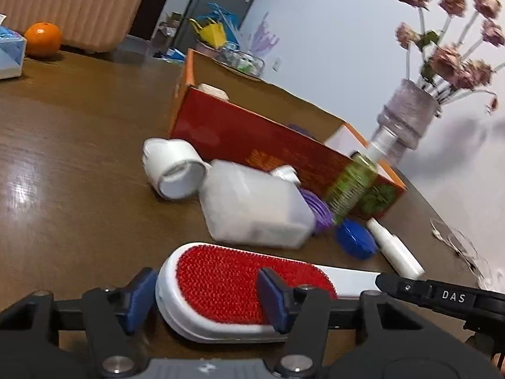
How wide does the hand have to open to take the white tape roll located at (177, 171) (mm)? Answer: Somewhere near 51 mm.
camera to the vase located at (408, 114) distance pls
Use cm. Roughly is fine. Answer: I'd estimate 61 cm.
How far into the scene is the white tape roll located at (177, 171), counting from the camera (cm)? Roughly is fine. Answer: 25 cm, roughly.
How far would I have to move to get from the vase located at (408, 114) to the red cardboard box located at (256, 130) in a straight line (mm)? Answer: Approximately 556 mm.
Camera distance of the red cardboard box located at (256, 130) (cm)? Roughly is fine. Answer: That's 31 cm.
